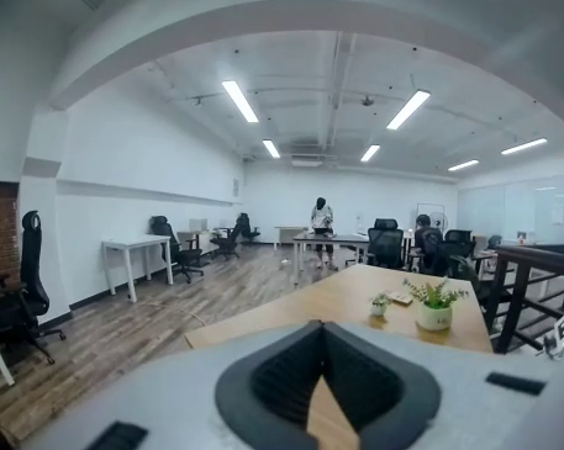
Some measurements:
nearer of pixel (174, 204) and pixel (279, 204) ... pixel (174, 204)
depth to pixel (464, 84) ... 177 cm
larger camera distance pixel (374, 308) or pixel (169, 232) ... pixel (169, 232)
distance between pixel (393, 142) and pixel (374, 308) ... 589 cm
depth at pixel (393, 142) ... 476 cm
pixel (189, 142) depth value ... 376 cm
